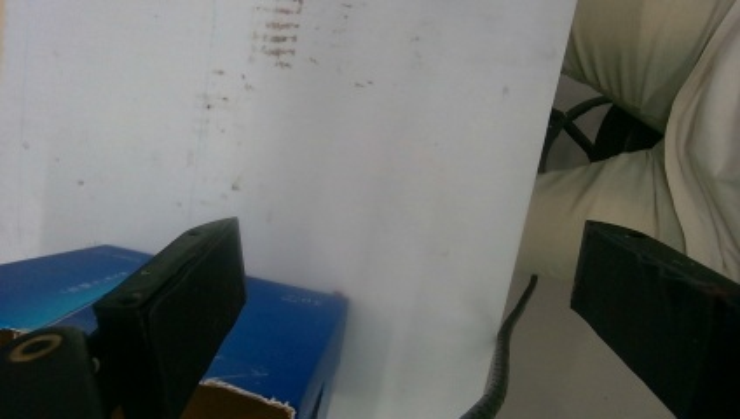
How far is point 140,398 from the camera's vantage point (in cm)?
6.4

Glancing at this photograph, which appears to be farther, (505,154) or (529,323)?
(529,323)

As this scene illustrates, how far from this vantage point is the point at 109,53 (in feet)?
1.143

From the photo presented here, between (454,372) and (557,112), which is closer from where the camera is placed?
(454,372)

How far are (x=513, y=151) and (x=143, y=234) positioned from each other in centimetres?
34.9

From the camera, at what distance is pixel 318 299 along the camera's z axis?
33.1cm

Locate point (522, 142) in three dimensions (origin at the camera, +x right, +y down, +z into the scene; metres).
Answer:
(0.127, -0.056, 0.316)

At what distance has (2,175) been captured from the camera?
373 mm

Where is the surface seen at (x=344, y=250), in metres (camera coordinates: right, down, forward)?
(-0.023, 0.036, 0.340)

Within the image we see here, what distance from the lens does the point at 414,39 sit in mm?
317

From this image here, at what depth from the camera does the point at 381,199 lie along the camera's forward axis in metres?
0.332

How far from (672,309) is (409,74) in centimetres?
28.6

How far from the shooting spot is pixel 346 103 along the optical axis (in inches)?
12.91

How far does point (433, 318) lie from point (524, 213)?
0.120m

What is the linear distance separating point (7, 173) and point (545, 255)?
0.581m

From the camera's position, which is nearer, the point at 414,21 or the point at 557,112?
the point at 414,21

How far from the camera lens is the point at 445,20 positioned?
31.3 cm

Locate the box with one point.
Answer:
(280, 341)
